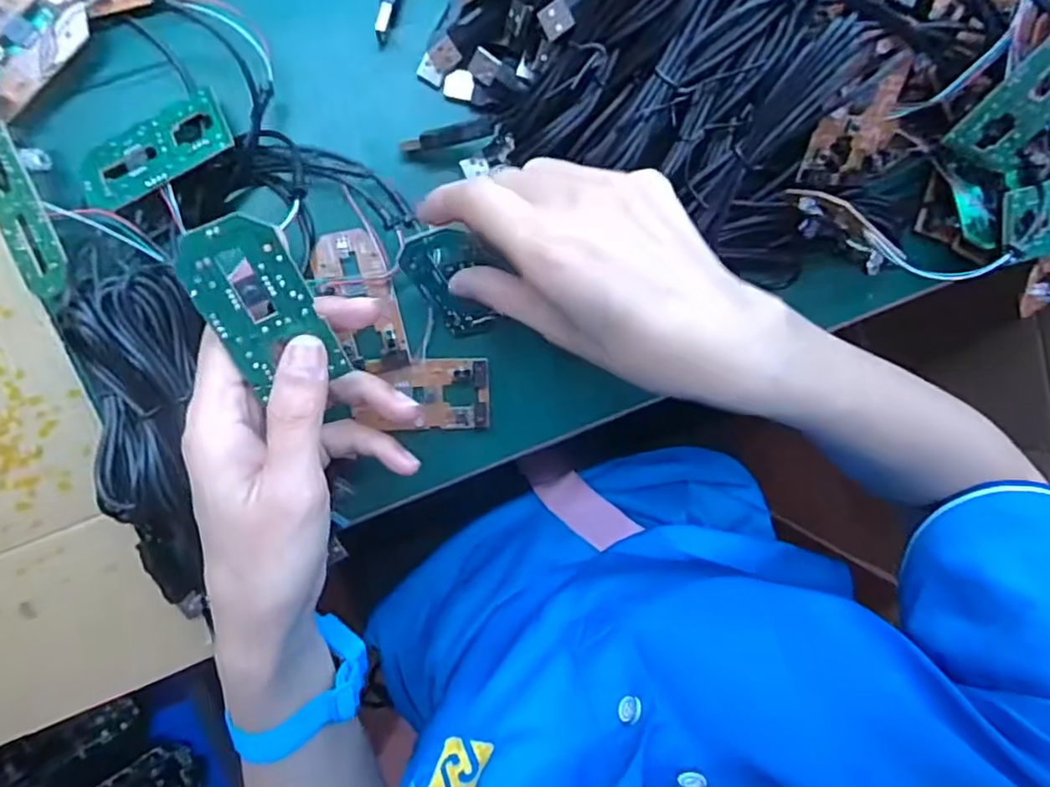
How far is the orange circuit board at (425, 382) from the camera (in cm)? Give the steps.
Edge pixels: (352, 411), (490, 410)
Physical span ≈ 6.9 cm
Span in the image = √((490 - 352)² + (411 - 410)²) = 138 px
Focal length ≈ 650 px
Distance = focal length · physical span / span in the image = 650 · 6.9 / 138 = 32.5 cm
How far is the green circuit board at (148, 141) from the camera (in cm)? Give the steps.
Edge pixels: (85, 191), (224, 113)
Physical span ≈ 7.0 cm
Span in the image = √((224 - 85)² + (191 - 113)²) = 159 px
Distance = focal length · physical span / span in the image = 650 · 7.0 / 159 = 28.6 cm
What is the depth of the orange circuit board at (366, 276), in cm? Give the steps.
Edge pixels: (344, 230), (377, 372)
Physical span ≈ 7.1 cm
Span in the image = √((377 - 344)² + (372 - 230)²) = 146 px
Distance = focal length · physical span / span in the image = 650 · 7.1 / 146 = 31.6 cm
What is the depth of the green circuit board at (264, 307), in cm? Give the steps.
Edge pixels: (239, 214), (330, 378)
Physical span ≈ 6.7 cm
Span in the image = √((330 - 239)² + (378 - 214)²) = 188 px
Distance = focal length · physical span / span in the image = 650 · 6.7 / 188 = 23.2 cm
